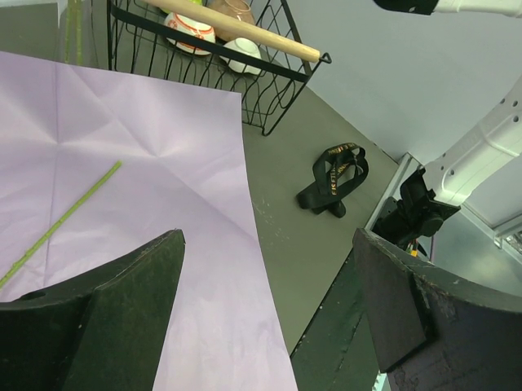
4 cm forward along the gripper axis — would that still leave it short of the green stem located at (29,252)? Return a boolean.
True
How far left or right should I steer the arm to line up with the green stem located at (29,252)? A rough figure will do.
Left by 26 cm.
